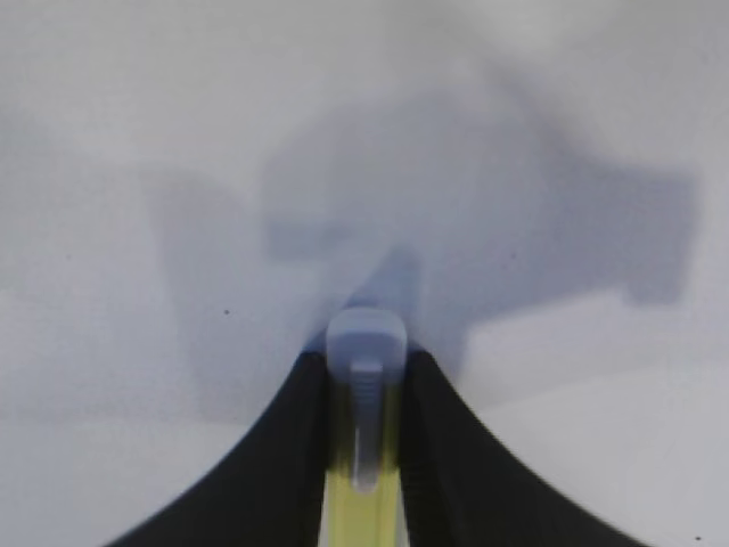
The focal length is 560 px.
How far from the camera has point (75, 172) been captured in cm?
10.0

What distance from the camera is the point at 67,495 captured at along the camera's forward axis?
0.13m

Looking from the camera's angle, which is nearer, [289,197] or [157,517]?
[157,517]

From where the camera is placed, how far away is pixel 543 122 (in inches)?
3.80

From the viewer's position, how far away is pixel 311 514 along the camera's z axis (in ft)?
0.27

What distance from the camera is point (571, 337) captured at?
11.3 cm

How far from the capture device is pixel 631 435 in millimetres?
123

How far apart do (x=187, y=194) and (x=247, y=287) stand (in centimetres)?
2.1

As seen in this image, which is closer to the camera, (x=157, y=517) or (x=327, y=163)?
(x=157, y=517)

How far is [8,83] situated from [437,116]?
0.238 ft

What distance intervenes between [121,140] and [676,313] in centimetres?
10.9

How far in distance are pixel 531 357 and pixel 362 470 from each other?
41 mm

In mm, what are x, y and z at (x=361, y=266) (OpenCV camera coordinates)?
(-1, 3, 107)

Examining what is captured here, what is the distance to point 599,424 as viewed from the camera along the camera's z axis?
0.12 metres

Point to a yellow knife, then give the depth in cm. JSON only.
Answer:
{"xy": [362, 501], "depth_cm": 11.6}

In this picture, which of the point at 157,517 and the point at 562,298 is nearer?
the point at 157,517

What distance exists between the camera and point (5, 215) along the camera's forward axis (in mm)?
103

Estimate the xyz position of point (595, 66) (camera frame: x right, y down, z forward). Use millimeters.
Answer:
(38, -31, 93)
